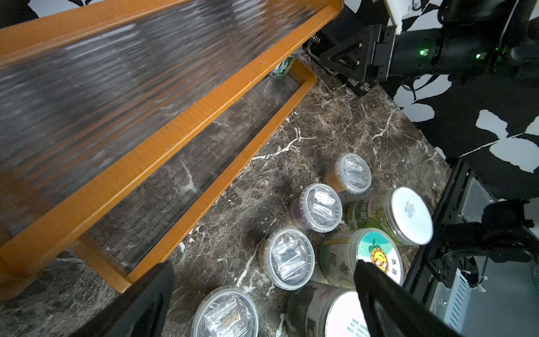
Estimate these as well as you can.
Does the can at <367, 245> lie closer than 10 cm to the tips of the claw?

no

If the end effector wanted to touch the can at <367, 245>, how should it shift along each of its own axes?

14.5 cm to the right, then 12.7 cm down, then 12.5 cm forward

